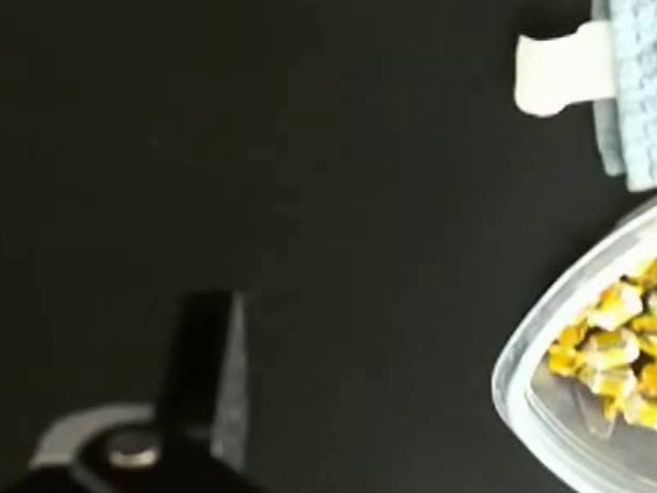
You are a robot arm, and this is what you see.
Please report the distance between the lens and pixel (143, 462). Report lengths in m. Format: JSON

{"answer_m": 0.115}

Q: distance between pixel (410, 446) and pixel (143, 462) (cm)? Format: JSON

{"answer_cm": 51.1}

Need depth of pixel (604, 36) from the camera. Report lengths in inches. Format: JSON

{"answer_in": 19.2}

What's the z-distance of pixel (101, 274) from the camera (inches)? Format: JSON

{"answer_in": 22.1}

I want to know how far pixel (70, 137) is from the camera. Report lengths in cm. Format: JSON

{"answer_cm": 52.1}

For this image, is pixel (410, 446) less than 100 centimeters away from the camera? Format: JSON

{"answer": true}

